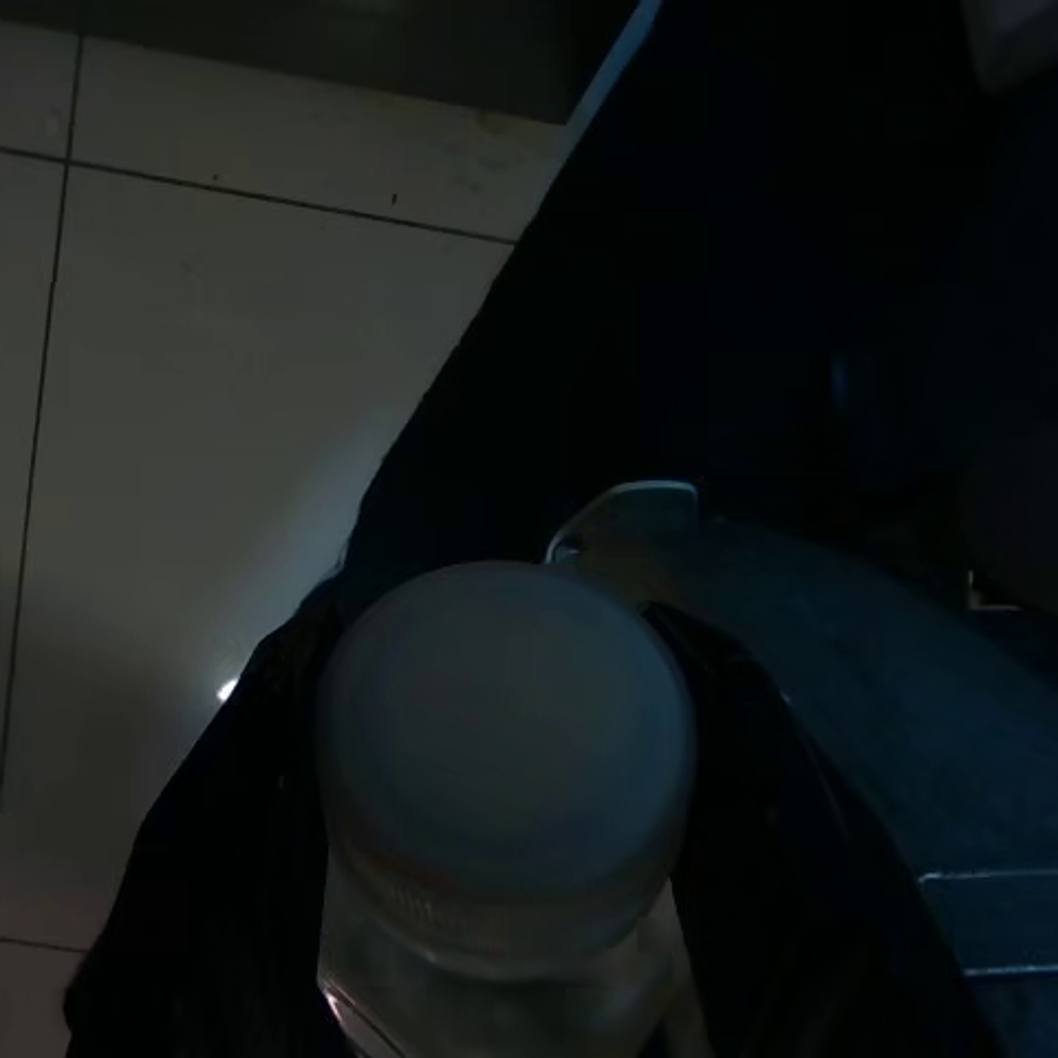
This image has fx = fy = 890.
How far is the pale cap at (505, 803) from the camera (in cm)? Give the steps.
Real size: about 4.0 cm
Edges: (505, 563), (505, 975)
Size in pixels = 975 - 563 = 412 px
Depth = focal length * real size / size in pixels = 890 * 4.0 / 412 = 8.6 cm
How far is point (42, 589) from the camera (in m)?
0.701
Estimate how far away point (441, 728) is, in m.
0.082
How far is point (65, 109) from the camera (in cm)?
61.6
